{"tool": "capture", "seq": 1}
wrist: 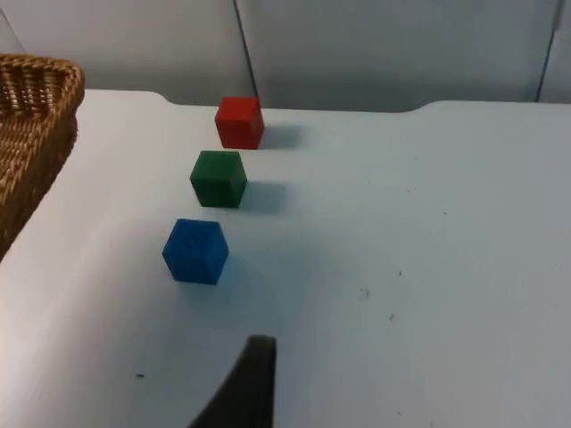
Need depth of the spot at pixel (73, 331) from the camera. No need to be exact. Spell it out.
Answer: Fifty-eight centimetres.
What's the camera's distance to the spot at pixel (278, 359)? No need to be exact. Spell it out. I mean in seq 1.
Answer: Fifty-two centimetres.
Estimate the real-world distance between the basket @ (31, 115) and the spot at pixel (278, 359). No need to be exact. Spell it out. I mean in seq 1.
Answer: Thirty-two centimetres.
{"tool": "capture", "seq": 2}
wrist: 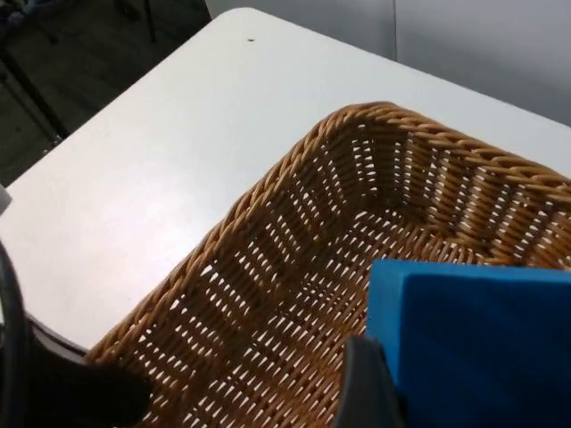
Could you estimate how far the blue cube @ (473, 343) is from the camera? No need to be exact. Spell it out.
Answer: Ten centimetres.
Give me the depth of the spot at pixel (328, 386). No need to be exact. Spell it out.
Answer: Thirty-eight centimetres.
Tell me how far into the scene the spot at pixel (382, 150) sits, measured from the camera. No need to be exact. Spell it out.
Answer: Forty-one centimetres.
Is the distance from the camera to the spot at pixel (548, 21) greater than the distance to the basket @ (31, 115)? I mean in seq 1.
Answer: Yes.
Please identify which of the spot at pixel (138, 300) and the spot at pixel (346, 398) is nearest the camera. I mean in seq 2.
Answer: The spot at pixel (346, 398).
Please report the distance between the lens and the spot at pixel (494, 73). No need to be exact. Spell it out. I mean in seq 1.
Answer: Seventy-three centimetres.
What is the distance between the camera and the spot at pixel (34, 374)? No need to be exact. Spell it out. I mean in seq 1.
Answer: Fifty-five centimetres.
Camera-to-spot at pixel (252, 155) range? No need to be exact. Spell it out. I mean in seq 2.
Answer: Sixty centimetres.
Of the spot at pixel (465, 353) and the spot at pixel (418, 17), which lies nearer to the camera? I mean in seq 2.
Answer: The spot at pixel (465, 353).
